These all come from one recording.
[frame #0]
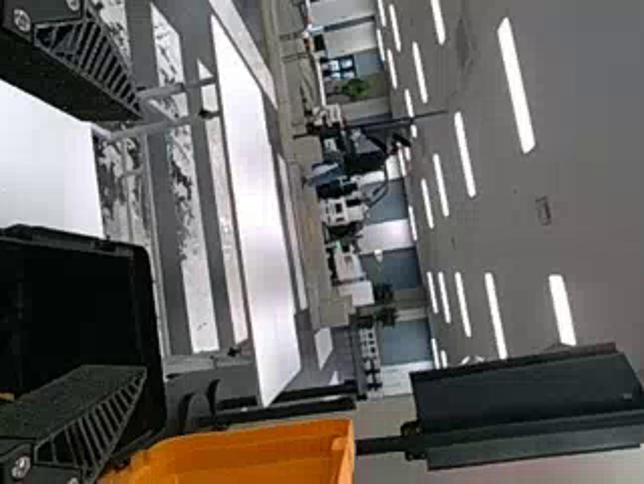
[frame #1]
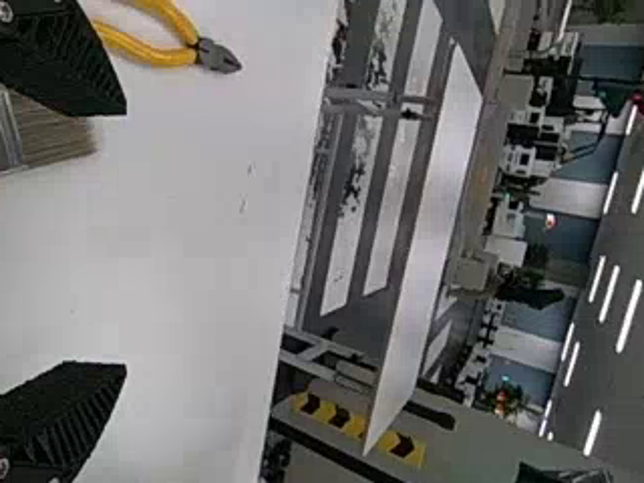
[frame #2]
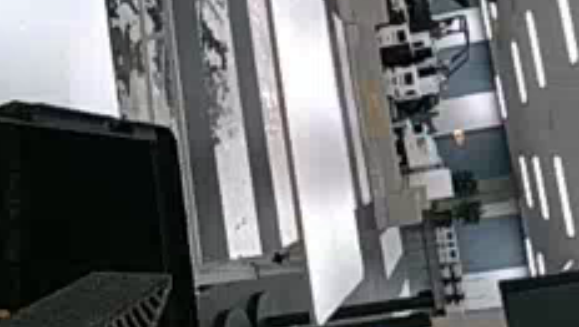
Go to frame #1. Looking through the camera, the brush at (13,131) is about 0.2 m away.
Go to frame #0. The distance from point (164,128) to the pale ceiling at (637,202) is 2.7 m.
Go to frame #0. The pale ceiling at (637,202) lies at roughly 2.7 m from the camera.
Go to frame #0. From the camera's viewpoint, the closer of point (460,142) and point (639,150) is point (639,150).
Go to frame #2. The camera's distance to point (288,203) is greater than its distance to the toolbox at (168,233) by 3.1 m.
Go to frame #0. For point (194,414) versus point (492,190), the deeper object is point (492,190).
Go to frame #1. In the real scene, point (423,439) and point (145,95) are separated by 2.6 m, point to point.
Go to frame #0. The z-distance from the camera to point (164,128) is 1.8 m.
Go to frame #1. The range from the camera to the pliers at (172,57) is 0.3 m.
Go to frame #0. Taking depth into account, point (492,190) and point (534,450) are 4.5 m apart.
